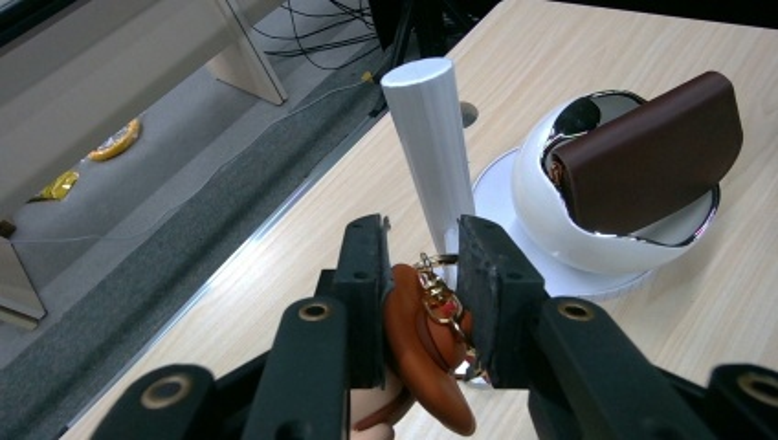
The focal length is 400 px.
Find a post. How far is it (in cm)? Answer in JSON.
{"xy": [432, 156], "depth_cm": 12.0}
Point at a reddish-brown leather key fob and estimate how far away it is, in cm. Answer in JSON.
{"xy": [422, 352], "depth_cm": 8.5}
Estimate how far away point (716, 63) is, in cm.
41.5
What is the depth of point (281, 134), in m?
1.62
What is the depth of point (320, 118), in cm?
162.1
